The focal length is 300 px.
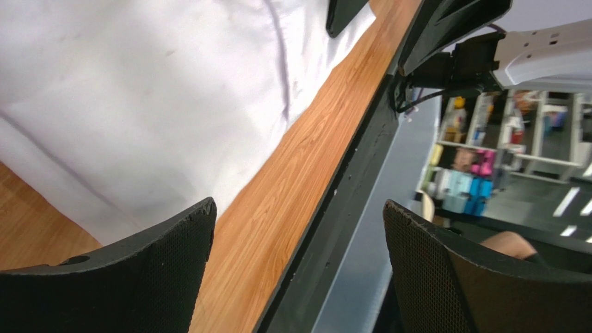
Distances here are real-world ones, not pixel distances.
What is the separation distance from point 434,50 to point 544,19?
496mm

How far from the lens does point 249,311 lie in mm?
272

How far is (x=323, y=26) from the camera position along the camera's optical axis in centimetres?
26.2

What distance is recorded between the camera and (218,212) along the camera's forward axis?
0.21m

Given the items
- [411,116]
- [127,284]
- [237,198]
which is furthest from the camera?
[411,116]

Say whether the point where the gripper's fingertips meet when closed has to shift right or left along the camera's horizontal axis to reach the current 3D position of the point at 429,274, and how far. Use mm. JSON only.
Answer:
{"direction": "right", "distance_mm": 42}

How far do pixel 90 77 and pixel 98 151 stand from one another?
0.105ft

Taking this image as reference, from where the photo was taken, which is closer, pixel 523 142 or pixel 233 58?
pixel 233 58

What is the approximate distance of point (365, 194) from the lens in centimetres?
48.0

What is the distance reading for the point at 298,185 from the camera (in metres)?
0.30

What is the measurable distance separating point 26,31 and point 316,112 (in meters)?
0.22

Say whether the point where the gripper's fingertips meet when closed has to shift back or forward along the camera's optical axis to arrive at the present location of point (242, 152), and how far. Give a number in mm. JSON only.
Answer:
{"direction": "forward", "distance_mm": 70}

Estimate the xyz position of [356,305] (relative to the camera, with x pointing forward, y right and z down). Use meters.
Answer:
(0.584, 0.111, 0.267)

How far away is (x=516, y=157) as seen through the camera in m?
3.87

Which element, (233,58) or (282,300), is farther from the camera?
(282,300)

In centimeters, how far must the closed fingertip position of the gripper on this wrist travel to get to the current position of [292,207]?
15.2

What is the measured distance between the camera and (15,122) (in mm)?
110

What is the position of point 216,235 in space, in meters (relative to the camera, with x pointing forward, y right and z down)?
(0.214, -0.060, 0.047)

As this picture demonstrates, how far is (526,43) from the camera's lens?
40.7 cm

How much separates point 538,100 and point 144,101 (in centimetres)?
511.0

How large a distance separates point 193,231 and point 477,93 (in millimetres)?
496

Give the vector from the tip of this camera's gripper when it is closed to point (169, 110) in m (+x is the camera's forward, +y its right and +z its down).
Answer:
(0.013, -0.070, -0.051)

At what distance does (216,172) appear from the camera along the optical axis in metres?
0.20

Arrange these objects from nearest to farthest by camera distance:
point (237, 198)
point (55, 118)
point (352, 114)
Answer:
point (55, 118), point (237, 198), point (352, 114)

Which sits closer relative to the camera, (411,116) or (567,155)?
(411,116)

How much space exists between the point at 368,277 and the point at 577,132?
444.9 centimetres

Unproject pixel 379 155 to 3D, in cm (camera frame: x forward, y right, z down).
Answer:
(50.1, 13.3, -2.4)
